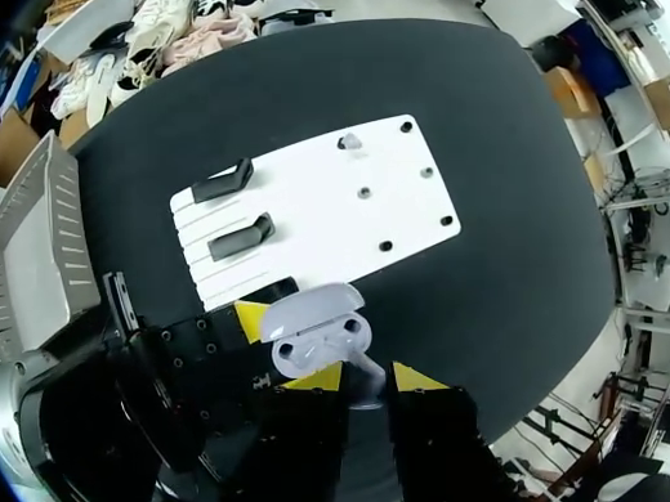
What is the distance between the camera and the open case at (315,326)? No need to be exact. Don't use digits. Four inches.
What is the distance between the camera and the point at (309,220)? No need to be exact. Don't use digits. Eleven inches.
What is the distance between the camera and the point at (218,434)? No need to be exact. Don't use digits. Four inches.
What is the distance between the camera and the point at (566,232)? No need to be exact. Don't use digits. Thirteen inches.
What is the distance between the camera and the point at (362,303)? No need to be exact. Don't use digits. Four inches.
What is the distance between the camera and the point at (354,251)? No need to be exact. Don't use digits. Eleven inches.
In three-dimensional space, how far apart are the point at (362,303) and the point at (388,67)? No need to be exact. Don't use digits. Thirteen inches.
